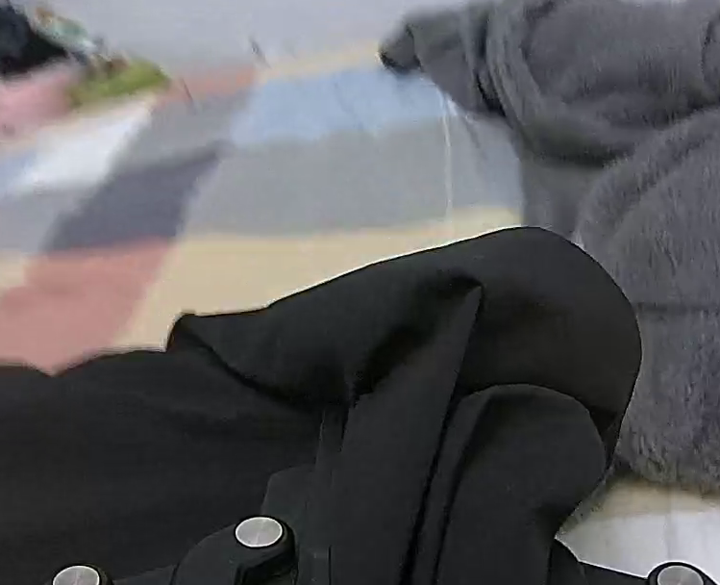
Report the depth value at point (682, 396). 23.1 centimetres
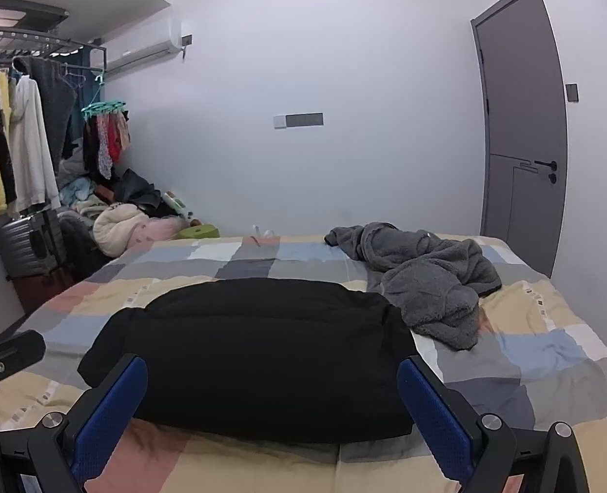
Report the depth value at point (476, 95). 171.3 centimetres
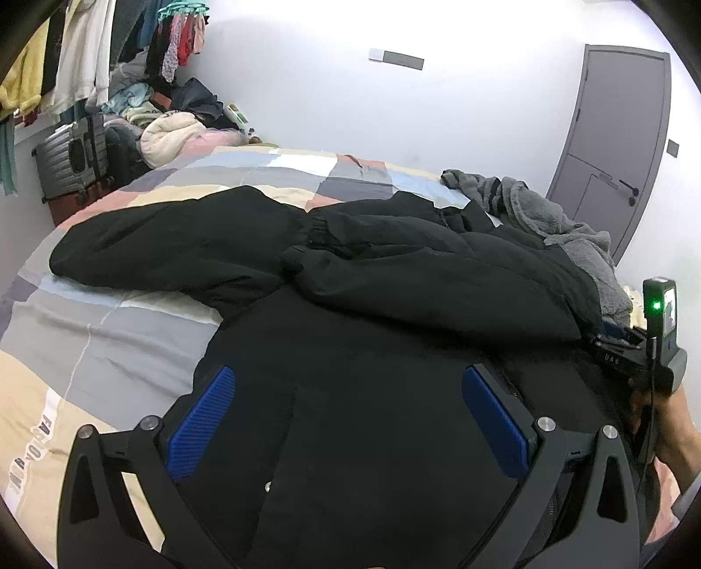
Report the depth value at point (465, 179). 74.4 centimetres
